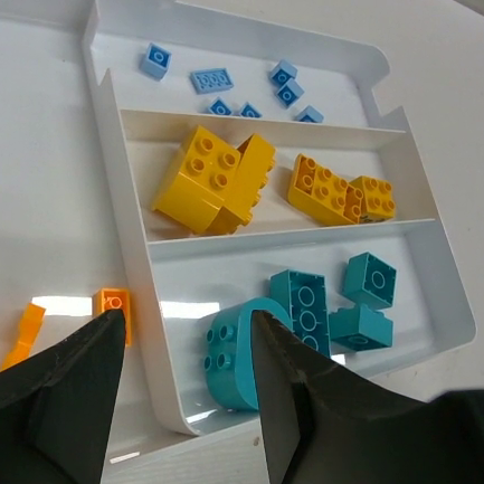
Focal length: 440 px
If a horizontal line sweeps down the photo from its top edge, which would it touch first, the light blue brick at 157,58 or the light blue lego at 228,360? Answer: the light blue brick
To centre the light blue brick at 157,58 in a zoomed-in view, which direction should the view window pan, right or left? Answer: left
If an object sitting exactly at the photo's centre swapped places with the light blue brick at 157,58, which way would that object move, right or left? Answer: left
